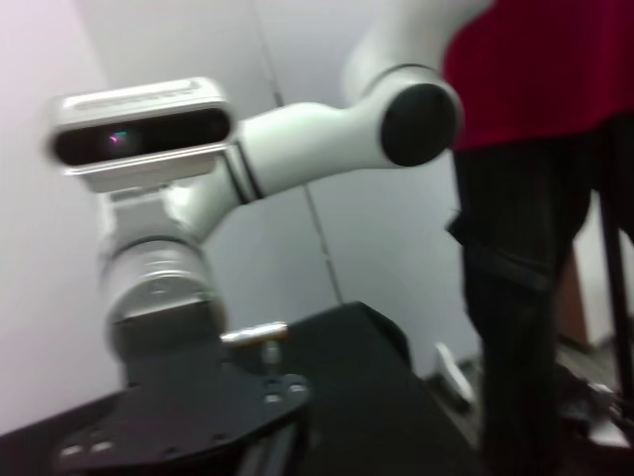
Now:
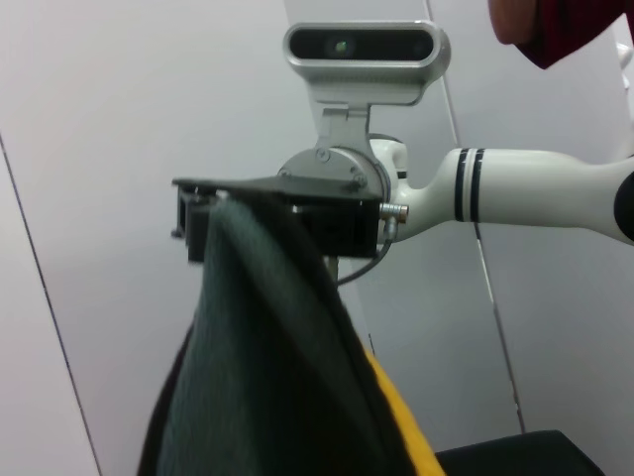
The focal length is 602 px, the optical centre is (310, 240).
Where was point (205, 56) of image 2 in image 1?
out of view
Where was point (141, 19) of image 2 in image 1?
out of view
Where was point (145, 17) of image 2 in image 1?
out of view
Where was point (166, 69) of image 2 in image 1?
out of view
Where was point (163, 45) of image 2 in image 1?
out of view
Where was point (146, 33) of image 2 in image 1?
out of view
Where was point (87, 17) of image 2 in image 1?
out of view
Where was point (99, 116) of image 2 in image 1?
out of view
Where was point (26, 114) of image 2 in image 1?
out of view
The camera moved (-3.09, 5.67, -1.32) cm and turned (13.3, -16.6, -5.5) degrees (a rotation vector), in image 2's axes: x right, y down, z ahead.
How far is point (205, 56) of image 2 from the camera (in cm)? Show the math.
In image 1: out of view, so can't triangulate
Depth ≈ 67.7 cm
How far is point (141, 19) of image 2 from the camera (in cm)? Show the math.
In image 1: out of view, so can't triangulate
Depth ≈ 66.4 cm
